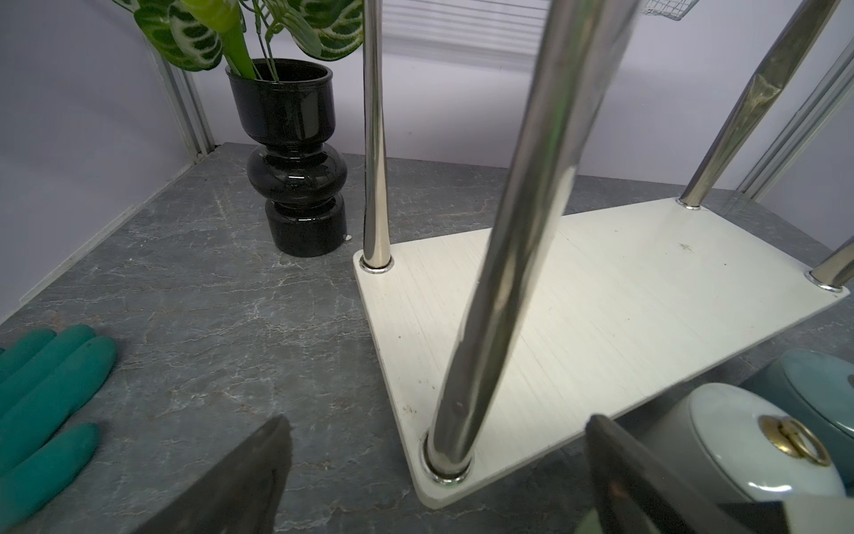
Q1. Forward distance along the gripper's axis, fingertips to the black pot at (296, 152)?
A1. Roughly 0.253 metres.

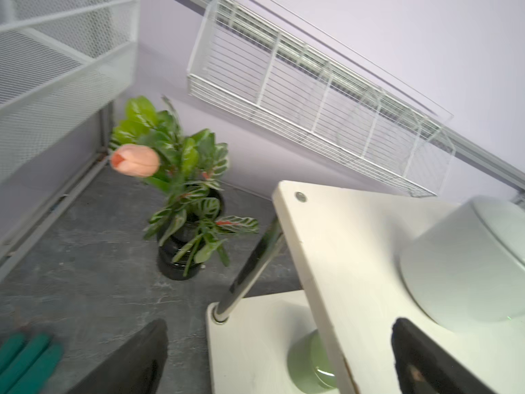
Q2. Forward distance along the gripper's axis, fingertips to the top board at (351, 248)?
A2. Roughly 0.095 metres.

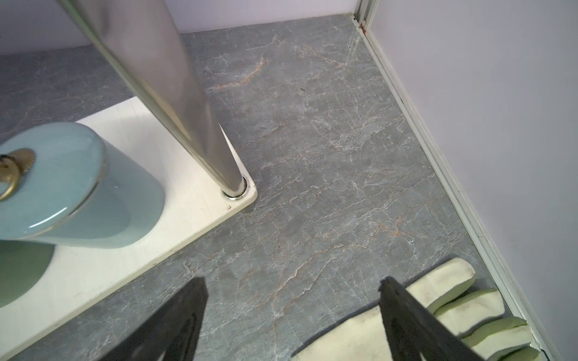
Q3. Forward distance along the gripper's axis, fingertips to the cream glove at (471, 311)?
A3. Roughly 0.087 metres.

